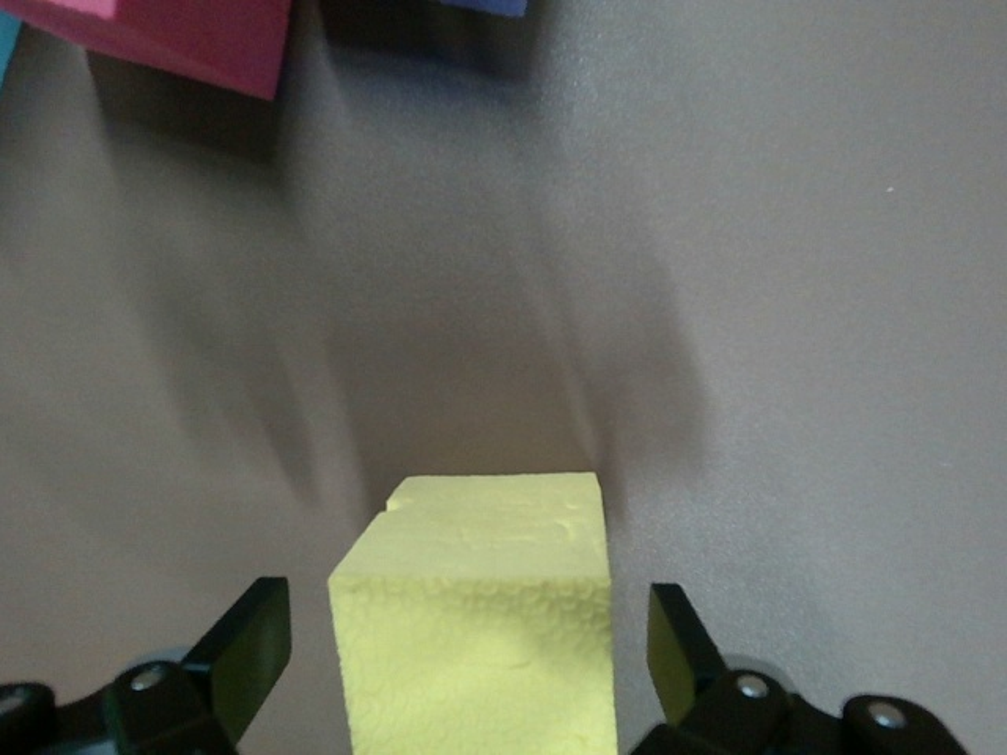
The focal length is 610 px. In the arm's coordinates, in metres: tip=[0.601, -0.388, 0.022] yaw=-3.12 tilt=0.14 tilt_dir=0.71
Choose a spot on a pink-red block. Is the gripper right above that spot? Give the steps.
Pink-red block: at (225, 43)
Going straight down, the gripper lands at: (470, 614)
Offset right in the image ≈ -0.054 m
Offset up in the image ≈ 0.146 m
Image right, in the arm's axes = (cos(yaw), sin(yaw)) = (cos(-3.12), sin(-3.12)) = (-1.000, -0.022)
Image up, in the arm's axes = (-sin(yaw), cos(yaw)) = (0.022, -1.000)
Move = offset right × image right + offset up × image up = -0.054 × (-1.000, -0.022) + 0.146 × (0.022, -1.000) = (0.057, -0.145) m
New position = tip + move = (0.601, -0.388) + (0.057, -0.145) = (0.658, -0.533) m
Length of the move = √(0.057² + (-0.145)²) = 0.156 m
Lined up (within 0.02 m)? 0.156 ≥ 0.02, so no
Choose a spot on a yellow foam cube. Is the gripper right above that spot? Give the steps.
Yellow foam cube: at (469, 593)
Going straight down, the gripper lands at: (470, 614)
Offset right in the image ≈ 0.008 m
Offset up in the image ≈ 0.029 m
Image right, in the arm's axes = (cos(yaw), sin(yaw)) = (cos(-3.12), sin(-3.12)) = (-1.000, -0.022)
Image up, in the arm's axes = (-sin(yaw), cos(yaw)) = (0.022, -1.000)
Move = offset right × image right + offset up × image up = 0.008 × (-1.000, -0.022) + 0.029 × (0.022, -1.000) = (-0.007, -0.029) m
New position = tip + move = (0.601, -0.388) + (-0.007, -0.029) = (0.594, -0.417) m
Length of the move = √((-0.007)² + (-0.029)²) = 0.030 m
Lined up (within 0.02 m)? 0.030 ≥ 0.02, so no
